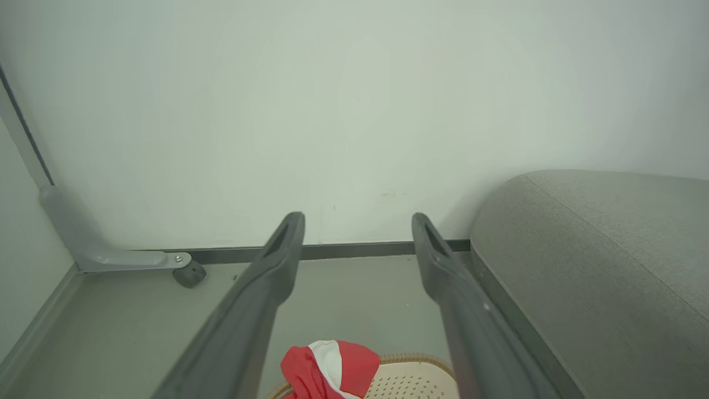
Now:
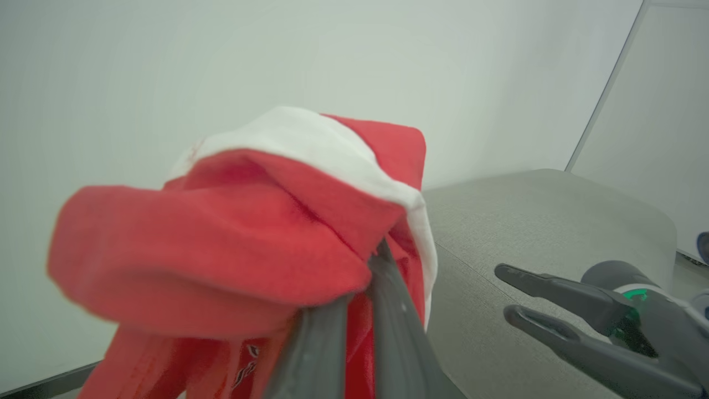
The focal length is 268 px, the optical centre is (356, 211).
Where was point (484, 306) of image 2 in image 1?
[641, 285]
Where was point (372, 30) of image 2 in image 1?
out of view
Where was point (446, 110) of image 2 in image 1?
[627, 68]
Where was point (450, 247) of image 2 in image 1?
[606, 218]
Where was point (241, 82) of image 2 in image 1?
[417, 18]
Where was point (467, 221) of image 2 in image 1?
[631, 198]
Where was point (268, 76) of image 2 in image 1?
[443, 13]
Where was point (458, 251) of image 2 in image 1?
[616, 223]
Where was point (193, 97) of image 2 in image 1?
[375, 30]
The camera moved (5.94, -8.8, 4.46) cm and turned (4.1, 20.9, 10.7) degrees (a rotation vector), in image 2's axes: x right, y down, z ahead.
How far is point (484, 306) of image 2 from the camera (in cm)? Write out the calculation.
Match in image 1: (641, 285)
Lens distortion: too large to triangulate
Estimated depth ≈ 45.0 cm
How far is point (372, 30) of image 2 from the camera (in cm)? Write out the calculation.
Match in image 1: out of view, so can't triangulate
Estimated depth ≈ 49.2 cm
